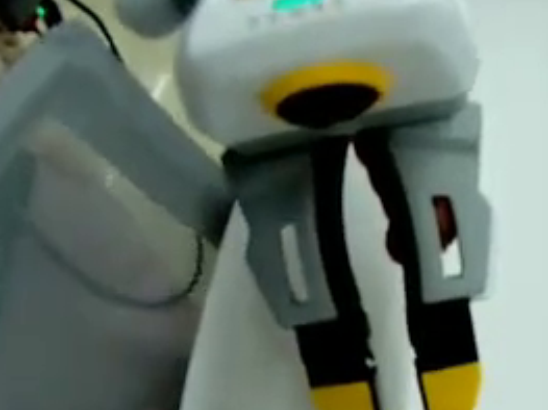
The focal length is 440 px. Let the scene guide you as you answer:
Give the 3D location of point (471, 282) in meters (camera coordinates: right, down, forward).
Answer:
(0.060, 0.024, 0.123)

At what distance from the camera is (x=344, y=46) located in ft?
0.243

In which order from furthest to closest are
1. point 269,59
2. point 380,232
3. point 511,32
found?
point 511,32 > point 380,232 > point 269,59

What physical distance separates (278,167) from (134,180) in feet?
0.502

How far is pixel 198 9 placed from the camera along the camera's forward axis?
8.0 cm

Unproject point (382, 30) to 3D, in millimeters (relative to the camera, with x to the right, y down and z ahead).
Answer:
(17, -31, 71)

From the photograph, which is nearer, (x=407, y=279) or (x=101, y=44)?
(x=407, y=279)

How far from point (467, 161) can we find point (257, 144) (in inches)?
2.53

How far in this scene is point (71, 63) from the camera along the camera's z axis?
19.9 centimetres

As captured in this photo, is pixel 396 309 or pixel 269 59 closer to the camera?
pixel 269 59

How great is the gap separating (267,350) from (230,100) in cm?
18.9

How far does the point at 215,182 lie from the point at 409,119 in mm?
189

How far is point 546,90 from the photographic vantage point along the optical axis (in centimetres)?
30.8

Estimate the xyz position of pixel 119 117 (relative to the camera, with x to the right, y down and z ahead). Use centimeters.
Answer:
(-8.8, -4.8, 23.0)

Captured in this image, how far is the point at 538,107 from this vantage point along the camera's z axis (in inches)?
11.85

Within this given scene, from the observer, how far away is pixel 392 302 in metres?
0.248

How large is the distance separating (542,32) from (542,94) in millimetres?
94

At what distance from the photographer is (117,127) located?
233 millimetres

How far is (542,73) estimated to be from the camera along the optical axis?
0.318 meters

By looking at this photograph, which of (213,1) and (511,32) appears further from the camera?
(511,32)

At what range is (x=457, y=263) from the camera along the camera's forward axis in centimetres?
25.1

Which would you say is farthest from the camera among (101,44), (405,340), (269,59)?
(405,340)

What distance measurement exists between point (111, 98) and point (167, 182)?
68 millimetres
